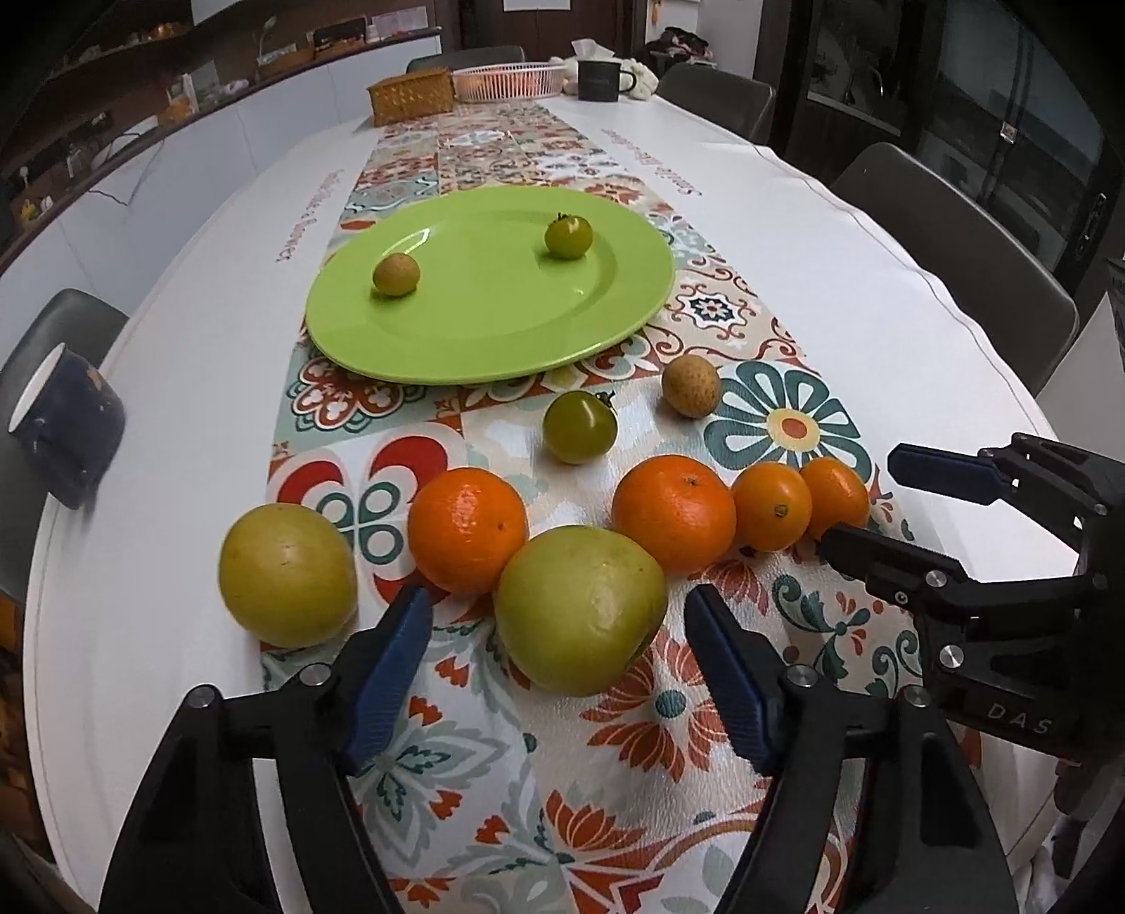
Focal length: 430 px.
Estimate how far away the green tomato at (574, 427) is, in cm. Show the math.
True size ≈ 2.8 cm
Endpoints: (543, 427), (616, 427)
Size in pixels = 616 - 543 = 73 px
Depth = focal length · true size / size in pixels = 430 · 2.8 / 73 = 16.5 cm
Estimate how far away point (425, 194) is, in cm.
33.0
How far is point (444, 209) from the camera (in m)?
0.270
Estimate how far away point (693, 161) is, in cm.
39.2
